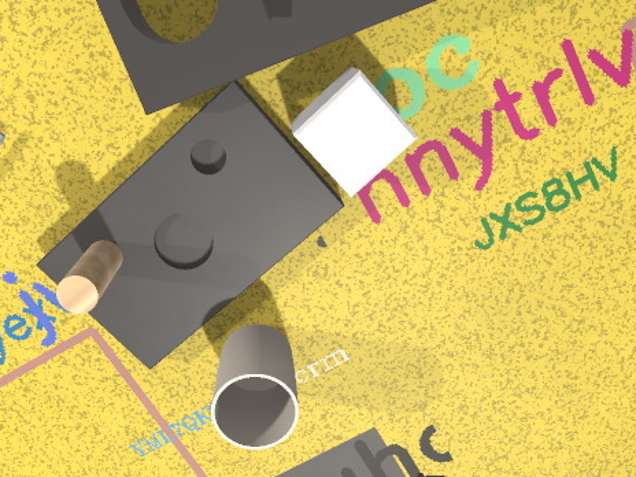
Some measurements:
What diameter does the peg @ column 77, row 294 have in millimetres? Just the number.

14

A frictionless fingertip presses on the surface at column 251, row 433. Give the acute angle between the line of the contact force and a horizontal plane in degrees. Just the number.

0

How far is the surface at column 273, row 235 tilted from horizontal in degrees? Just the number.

0

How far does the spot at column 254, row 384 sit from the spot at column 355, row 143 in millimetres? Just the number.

116

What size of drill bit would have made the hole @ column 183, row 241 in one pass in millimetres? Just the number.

23

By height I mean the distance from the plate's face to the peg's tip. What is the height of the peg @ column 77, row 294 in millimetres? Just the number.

38

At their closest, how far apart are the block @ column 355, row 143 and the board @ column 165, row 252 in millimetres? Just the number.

4

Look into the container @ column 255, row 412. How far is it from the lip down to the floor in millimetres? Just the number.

39

